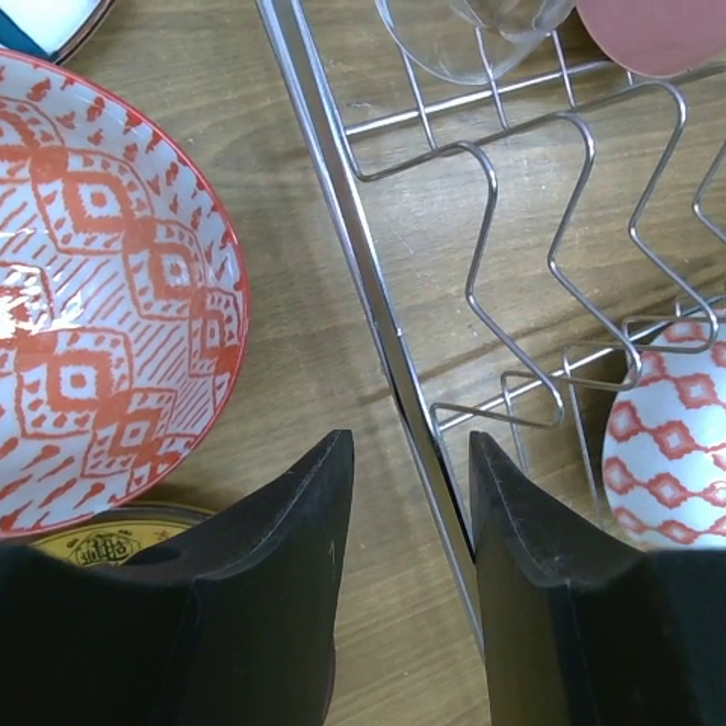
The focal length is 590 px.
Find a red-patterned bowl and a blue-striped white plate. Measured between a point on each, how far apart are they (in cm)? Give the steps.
Red-patterned bowl: pixel (100, 294), depth ≈ 18.7 cm
Blue-striped white plate: pixel (43, 29), depth ≈ 17.0 cm
Offset across the image ≈ 7.5 cm
Depth offset = 18.7 - 17.0 = 1.7 cm
Total distance = √(offset across the image² + depth offset²) = √(7.5² + 1.7²) = 7.7 cm
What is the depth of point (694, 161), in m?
0.28
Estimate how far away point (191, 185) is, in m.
0.15
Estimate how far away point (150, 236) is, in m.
0.18
